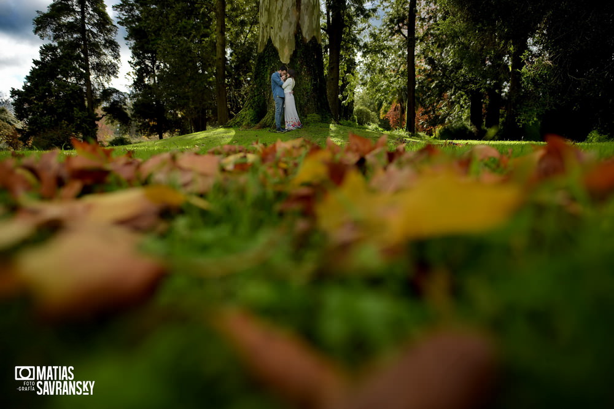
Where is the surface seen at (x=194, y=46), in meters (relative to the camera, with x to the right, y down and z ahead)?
(-6.46, -9.03, 18.86)

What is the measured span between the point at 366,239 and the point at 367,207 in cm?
7

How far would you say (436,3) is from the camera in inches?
645

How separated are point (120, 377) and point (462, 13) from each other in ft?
42.3

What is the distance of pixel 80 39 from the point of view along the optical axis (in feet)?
73.6

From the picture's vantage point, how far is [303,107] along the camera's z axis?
8.98 m

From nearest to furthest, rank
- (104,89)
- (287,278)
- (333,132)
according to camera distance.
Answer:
(287,278), (333,132), (104,89)

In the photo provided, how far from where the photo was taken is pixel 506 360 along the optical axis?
1.00ft

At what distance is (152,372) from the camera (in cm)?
30

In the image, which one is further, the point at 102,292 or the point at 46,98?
the point at 46,98

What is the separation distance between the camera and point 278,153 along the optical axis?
163 centimetres

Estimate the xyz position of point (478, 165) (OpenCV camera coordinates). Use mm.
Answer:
(616, -140, 1181)

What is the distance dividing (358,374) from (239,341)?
116 millimetres

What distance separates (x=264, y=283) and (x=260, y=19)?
9.94m

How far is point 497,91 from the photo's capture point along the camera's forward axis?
1970 cm

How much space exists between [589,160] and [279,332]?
0.92 m

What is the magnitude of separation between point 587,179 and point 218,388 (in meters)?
0.69

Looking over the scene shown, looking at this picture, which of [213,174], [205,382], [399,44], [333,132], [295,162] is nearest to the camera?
[205,382]

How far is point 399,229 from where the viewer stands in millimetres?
429

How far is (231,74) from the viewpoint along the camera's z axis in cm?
2141

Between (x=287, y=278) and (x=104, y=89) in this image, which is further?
(x=104, y=89)

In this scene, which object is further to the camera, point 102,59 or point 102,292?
point 102,59

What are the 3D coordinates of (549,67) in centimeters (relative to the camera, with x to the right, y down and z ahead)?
(664, -374, 901)
